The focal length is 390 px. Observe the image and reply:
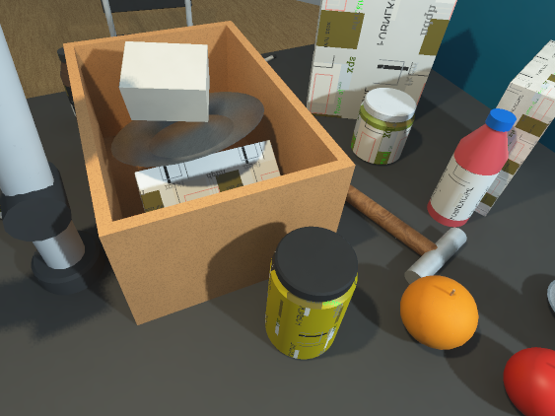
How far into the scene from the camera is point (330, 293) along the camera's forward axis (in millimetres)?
345

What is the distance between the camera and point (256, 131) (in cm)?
63.3

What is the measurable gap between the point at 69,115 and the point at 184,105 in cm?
33.9

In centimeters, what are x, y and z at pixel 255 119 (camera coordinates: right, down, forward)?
(-2.8, -11.2, 49.5)

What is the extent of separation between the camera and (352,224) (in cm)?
58.6

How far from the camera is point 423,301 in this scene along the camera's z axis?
0.43 m

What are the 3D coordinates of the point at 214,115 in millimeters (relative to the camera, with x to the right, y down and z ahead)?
(-91, -134, 562)

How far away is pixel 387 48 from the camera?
658 millimetres

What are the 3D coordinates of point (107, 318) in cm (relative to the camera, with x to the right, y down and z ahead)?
(-20.1, 13.2, 46.1)

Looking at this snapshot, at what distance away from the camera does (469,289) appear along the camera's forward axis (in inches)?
20.66

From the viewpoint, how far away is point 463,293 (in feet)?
1.43

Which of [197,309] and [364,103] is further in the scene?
[364,103]

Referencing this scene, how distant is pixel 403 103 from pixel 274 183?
0.34m

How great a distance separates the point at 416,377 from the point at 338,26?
0.52 metres

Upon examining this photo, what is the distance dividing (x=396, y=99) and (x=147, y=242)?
46.2 cm

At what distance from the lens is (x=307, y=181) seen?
401 mm

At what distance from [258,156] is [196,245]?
0.16m

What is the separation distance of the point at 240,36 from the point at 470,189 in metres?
0.40

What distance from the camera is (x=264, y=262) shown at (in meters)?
0.48
